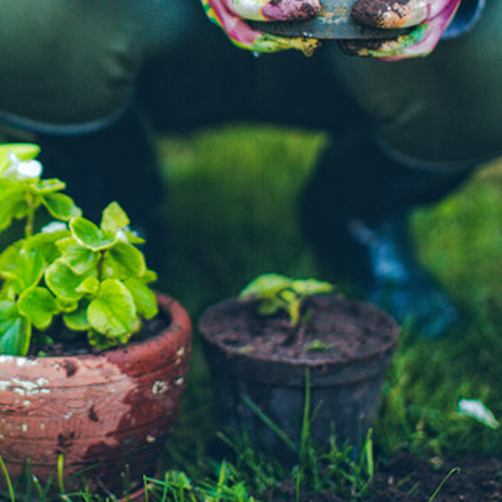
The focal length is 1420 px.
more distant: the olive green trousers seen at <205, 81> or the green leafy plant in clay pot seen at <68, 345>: olive green trousers
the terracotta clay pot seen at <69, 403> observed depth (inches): 36.7
